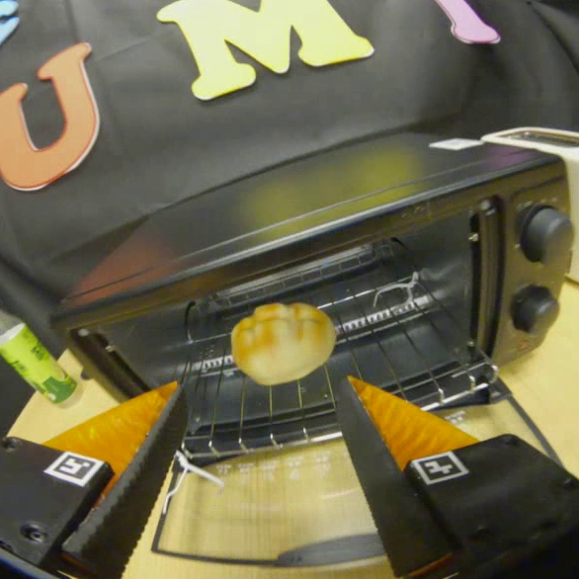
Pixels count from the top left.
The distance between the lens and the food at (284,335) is 0.206 m.
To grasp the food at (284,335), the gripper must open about 0.072 m.
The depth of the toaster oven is 0.135 m.
